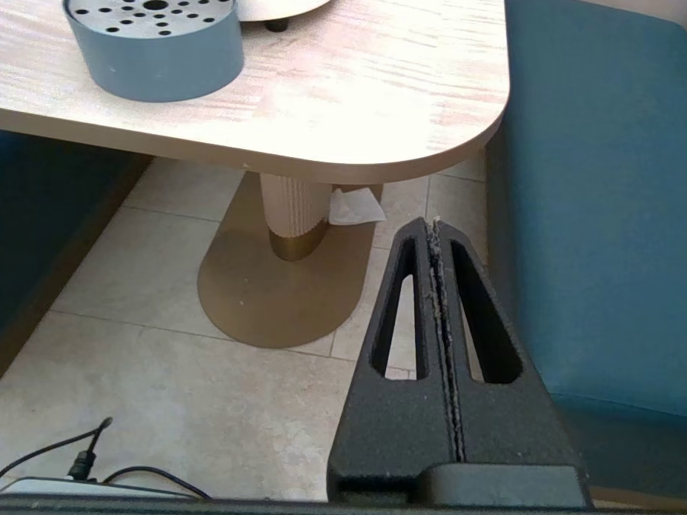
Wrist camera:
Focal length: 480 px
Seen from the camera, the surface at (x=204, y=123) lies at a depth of 35.1cm.
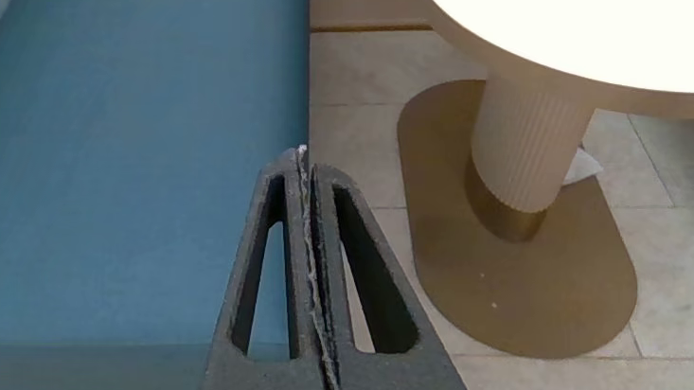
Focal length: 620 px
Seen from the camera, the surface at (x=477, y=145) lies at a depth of 120.9cm.
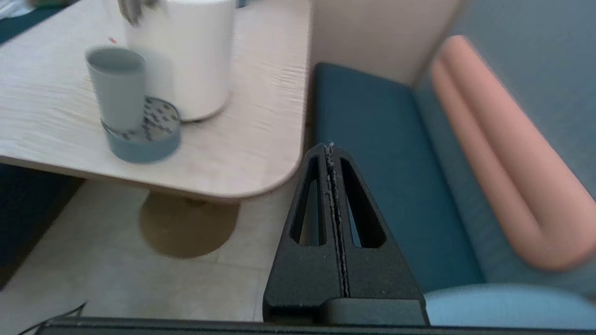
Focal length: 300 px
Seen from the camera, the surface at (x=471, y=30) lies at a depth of 110.0cm.
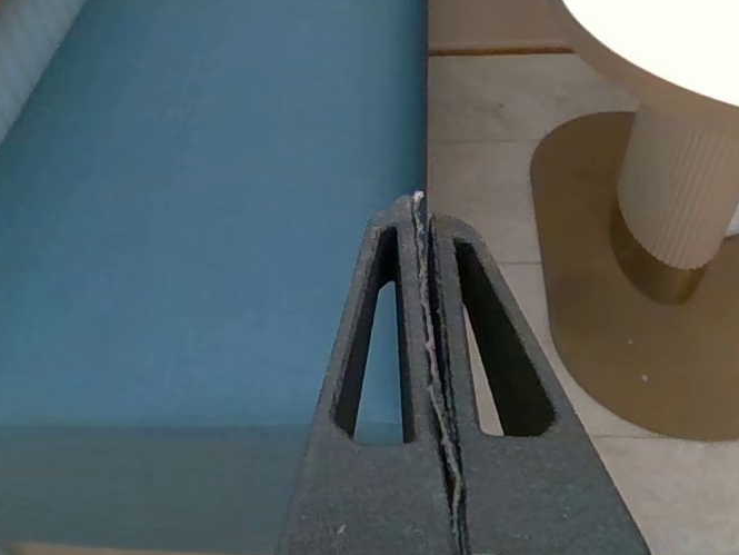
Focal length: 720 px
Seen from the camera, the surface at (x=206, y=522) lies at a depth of 70.6cm.
